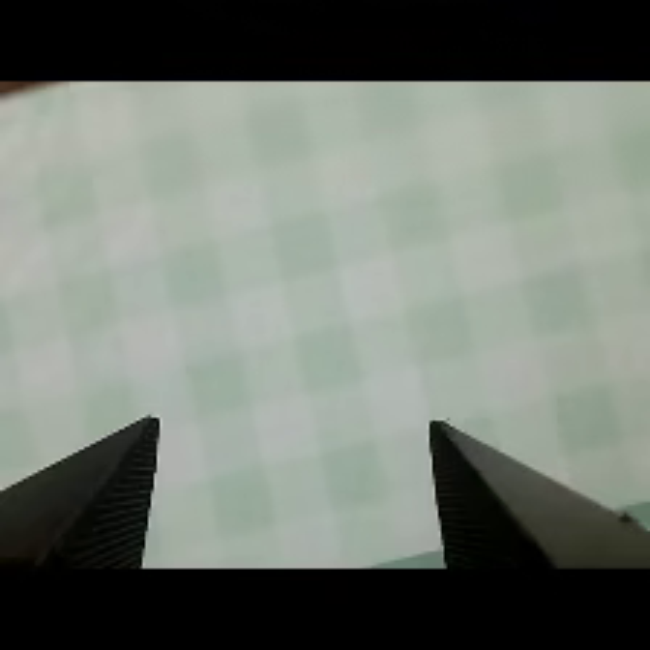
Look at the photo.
Judging from the image, how far is the surface at (140, 149) from the surface at (181, 448)?
Answer: 21.8 cm
please estimate depth for the surface at (140, 149)
Answer: 50.8 cm
Please give distance of the surface at (242, 430) from the surface at (457, 294).
Answer: 17.6 cm
